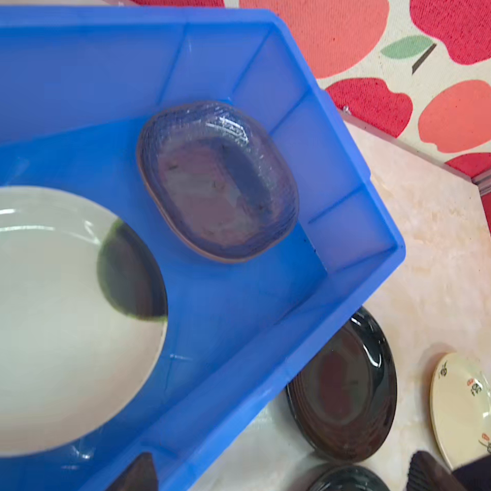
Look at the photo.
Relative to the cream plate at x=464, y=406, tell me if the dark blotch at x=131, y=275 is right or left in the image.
left
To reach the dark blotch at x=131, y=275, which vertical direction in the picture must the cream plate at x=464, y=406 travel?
up
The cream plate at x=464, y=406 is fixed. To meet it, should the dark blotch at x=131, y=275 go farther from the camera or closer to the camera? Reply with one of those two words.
farther
